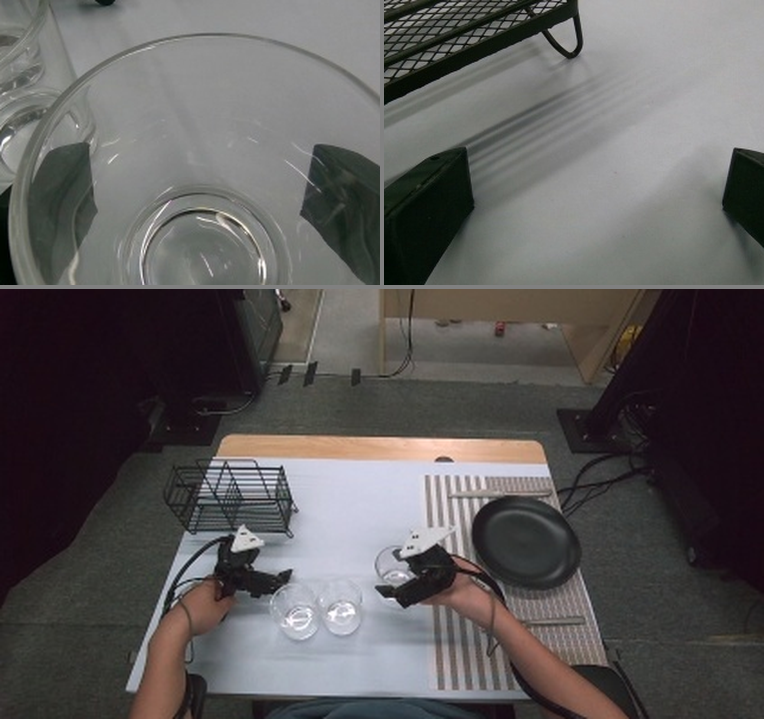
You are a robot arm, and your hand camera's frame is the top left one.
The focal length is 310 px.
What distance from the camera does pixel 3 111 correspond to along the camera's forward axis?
0.171 m

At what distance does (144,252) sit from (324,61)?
0.162 meters

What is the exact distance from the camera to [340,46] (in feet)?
0.685

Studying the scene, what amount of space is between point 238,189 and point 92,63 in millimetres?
137

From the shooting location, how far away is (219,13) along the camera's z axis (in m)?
0.230

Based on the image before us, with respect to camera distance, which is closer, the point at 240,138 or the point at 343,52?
the point at 240,138

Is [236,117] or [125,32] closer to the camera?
[236,117]

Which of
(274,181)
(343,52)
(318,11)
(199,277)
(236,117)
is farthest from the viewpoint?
(318,11)

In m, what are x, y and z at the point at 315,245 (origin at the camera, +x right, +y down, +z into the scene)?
(0.040, 0.033, 0.101)

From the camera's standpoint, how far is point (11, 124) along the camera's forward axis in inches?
6.77

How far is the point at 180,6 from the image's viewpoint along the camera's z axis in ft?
0.778

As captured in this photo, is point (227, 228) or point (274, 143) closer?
point (227, 228)

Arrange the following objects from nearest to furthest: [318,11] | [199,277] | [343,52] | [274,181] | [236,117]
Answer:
[199,277] → [274,181] → [236,117] → [343,52] → [318,11]

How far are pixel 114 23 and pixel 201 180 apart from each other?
15.4 cm

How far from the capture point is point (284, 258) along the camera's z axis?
103 millimetres

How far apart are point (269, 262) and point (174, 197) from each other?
0.143 ft

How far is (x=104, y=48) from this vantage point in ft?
0.706

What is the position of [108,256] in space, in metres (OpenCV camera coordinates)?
(-0.028, 0.039, 0.105)

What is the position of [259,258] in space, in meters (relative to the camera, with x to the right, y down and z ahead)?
(0.023, 0.039, 0.105)

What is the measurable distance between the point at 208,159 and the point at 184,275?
0.052 m

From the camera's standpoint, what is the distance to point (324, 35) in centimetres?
21.5

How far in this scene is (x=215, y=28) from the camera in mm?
222
